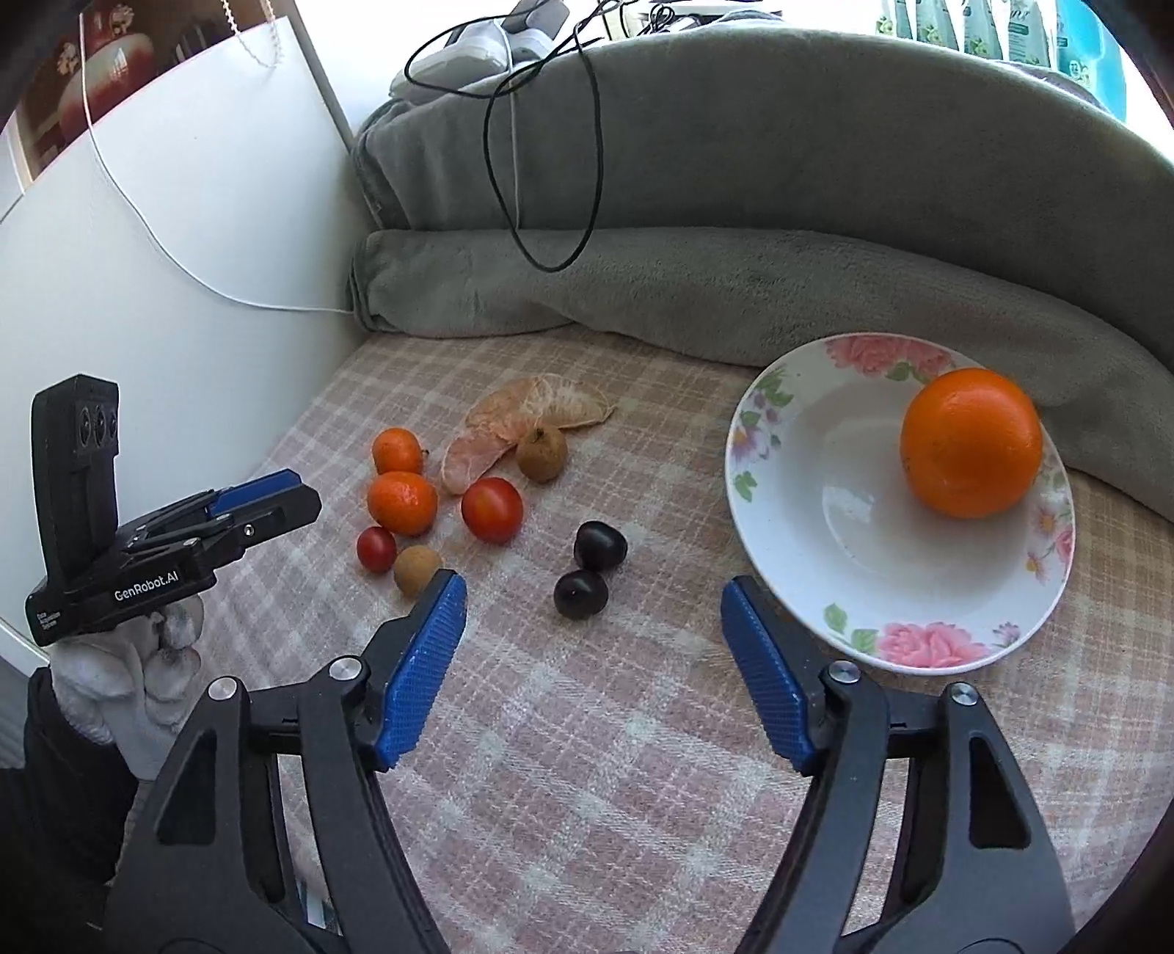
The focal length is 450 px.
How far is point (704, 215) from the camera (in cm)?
24.5
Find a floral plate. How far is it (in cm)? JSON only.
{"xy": [915, 591], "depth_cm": 14.6}
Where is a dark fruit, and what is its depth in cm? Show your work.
Pixel: (601, 548)
Endpoints: (574, 541), (626, 553)
Size in pixels = sqrt((626 - 574)^2 + (553 - 541)^2) = 53 px
True size: about 2.3 cm
Distance = focal length * true size / size in pixels = 450 * 2.3 / 53 = 19.5 cm
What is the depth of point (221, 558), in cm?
13.6
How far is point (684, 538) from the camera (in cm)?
20.4
